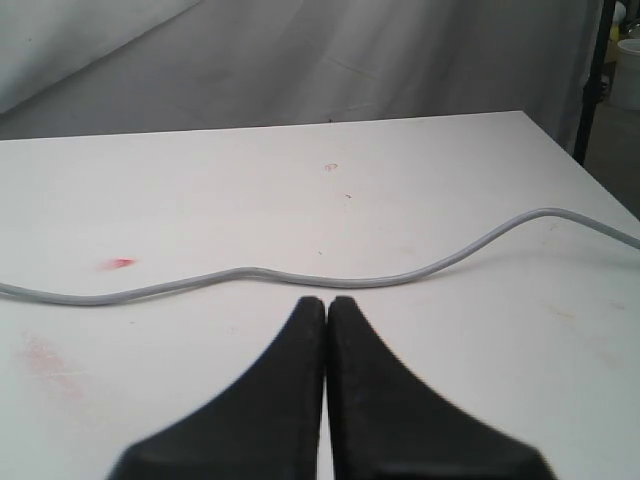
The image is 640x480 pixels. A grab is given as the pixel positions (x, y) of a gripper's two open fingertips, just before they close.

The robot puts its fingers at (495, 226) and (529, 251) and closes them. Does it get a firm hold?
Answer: Yes

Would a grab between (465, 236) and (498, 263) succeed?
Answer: Yes

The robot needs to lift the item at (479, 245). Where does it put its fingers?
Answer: [[474, 238], [496, 257]]

